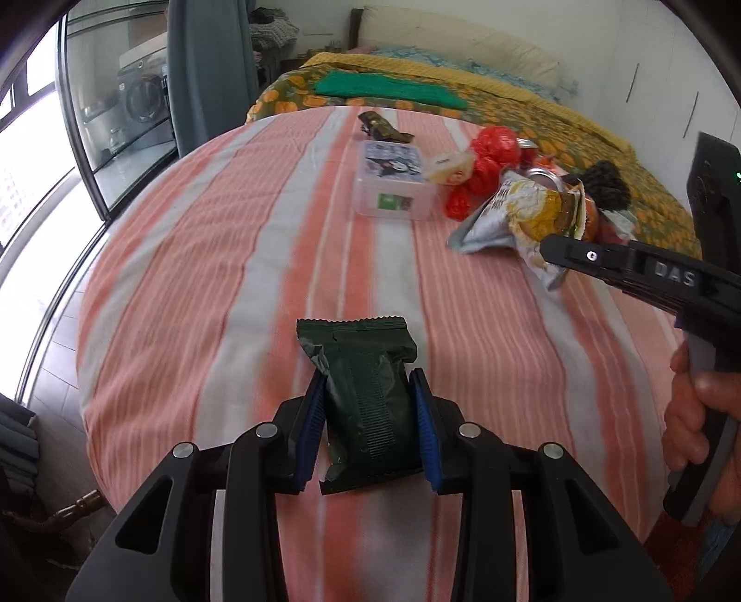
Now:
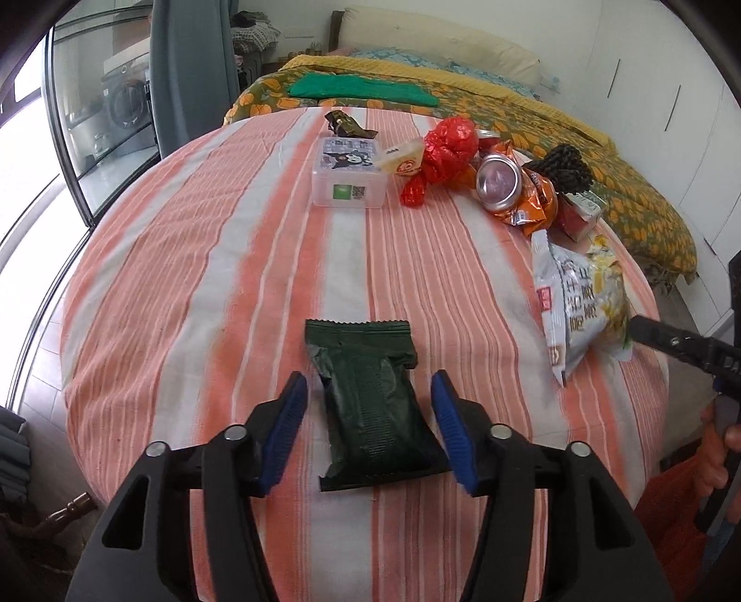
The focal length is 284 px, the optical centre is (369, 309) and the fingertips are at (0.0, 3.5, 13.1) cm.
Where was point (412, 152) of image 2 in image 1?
[463, 163]
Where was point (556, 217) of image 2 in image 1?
[595, 235]
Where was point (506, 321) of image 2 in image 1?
[555, 347]
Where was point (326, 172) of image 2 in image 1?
[372, 179]
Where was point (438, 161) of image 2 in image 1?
[484, 172]
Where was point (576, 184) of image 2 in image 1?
[616, 204]
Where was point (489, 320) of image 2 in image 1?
[541, 347]
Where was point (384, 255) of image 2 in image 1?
[435, 272]
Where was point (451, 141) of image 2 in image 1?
[496, 152]
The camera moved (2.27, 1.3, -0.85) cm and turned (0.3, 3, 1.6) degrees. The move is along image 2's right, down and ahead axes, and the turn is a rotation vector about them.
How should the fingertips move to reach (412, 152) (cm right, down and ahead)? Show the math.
In image 1: (463, 163)
Lens distortion: too large to triangulate
Depth by eye ≈ 19.2 cm
Right of the camera ≈ 3.3 cm
Down from the camera ≈ -12.1 cm
Offset = (right, down, depth) - fingertips = (3.3, -12.1, 19.2) - (0.0, 3.5, 13.1) = (3.3, -15.6, 6.1) cm
Is that point where the fingertips would close? no
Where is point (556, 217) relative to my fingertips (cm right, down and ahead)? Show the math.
In image 1: (595, 235)
Lens distortion: too large to triangulate
Depth by eye ≈ 22.5 cm
Right of the camera ≈ 18.4 cm
Down from the camera ≈ -9.1 cm
Offset = (right, down, depth) - fingertips = (18.4, -9.1, 22.5) - (0.0, 3.5, 13.1) = (18.4, -12.6, 9.4) cm
Is that point where the fingertips would close? no
